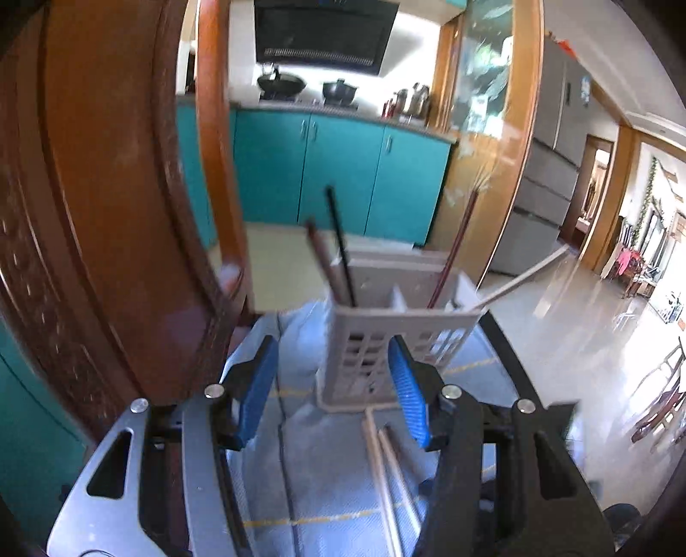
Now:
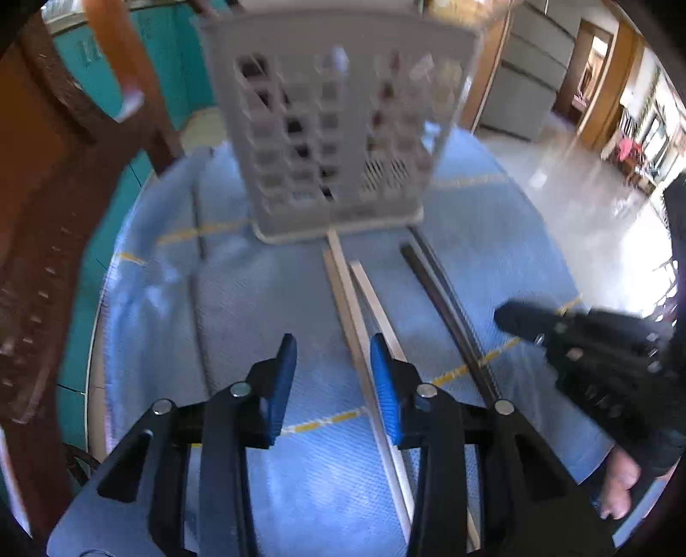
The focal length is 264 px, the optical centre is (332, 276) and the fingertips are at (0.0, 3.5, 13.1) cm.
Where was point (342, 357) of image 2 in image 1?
[368, 481]
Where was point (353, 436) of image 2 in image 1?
[371, 523]
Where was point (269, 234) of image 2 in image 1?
[328, 405]
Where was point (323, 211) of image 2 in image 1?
[365, 397]
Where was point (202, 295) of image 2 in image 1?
[285, 439]
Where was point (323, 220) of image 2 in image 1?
[364, 401]
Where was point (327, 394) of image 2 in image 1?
[358, 500]
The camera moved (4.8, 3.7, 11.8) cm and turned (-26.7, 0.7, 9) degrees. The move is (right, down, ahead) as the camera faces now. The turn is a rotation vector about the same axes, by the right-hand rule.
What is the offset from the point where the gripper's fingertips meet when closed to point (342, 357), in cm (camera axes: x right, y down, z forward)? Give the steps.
Match in image 1: (368, 481)
Lens distortion: too large to triangulate
Depth ≈ 14.0 cm
Right of the camera ≈ 0.6 cm
Down from the camera ≈ 4.5 cm
Offset = (right, down, depth) − fingertips = (0.6, 4.5, 14.0) − (0.0, 3.5, 13.1) = (0.6, 1.0, 0.9) cm
Would the fingertips close on that exact spot? maybe
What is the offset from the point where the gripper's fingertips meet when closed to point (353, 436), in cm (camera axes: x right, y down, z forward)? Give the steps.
Match in image 1: (371, 523)
Lens distortion: too large to triangulate
Depth ≈ 11.7 cm
Right of the camera ≈ 1.1 cm
Down from the camera ≈ 8.2 cm
Offset = (right, down, depth) − fingertips = (1.1, 8.2, 11.7) − (0.0, 3.5, 13.1) = (1.1, 4.7, -1.4) cm
Would the fingertips close on that exact spot? no
